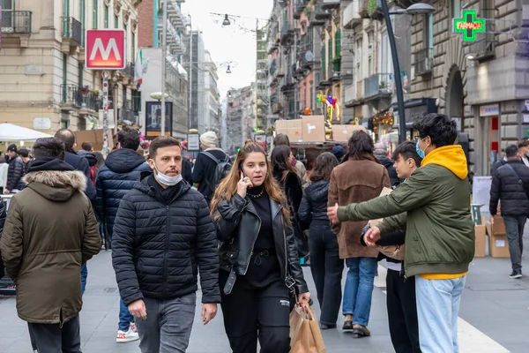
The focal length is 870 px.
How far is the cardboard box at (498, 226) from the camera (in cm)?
1366.4
